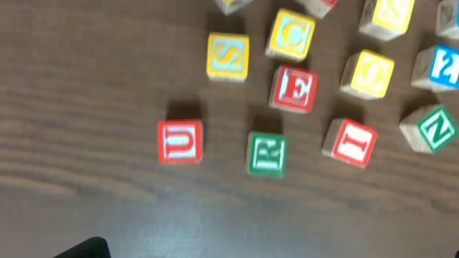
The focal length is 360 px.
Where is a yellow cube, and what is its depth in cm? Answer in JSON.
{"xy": [227, 45], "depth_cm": 26.0}
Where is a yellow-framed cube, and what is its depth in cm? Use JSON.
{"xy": [368, 72], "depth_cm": 27.7}
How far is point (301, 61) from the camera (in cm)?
29.9
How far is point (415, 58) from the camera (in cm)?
31.4
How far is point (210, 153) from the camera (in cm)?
29.0
